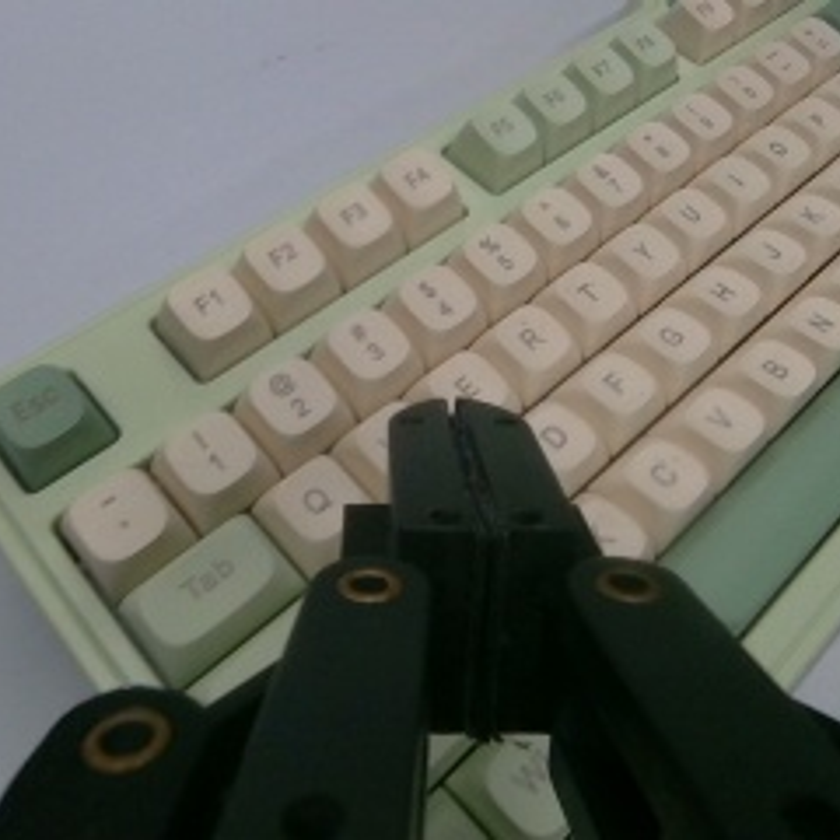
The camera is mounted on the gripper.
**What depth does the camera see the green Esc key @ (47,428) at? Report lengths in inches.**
5.3 in.

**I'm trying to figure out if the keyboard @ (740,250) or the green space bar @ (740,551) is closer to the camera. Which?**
The green space bar.

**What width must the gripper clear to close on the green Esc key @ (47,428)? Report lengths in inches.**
0.7 in.

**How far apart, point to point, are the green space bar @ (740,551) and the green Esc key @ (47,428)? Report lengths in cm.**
12.5 cm.

